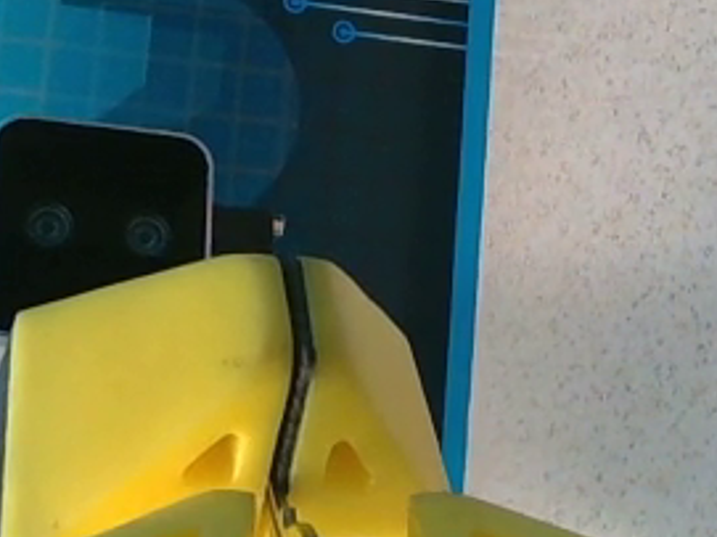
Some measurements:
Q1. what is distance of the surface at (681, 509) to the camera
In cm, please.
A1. 44

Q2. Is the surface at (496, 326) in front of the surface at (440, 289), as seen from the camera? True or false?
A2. true

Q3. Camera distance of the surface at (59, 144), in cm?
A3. 19

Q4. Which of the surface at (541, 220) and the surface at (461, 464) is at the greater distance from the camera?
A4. surface at (461, 464)

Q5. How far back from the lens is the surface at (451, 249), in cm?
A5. 78

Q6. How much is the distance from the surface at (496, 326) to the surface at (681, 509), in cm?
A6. 23

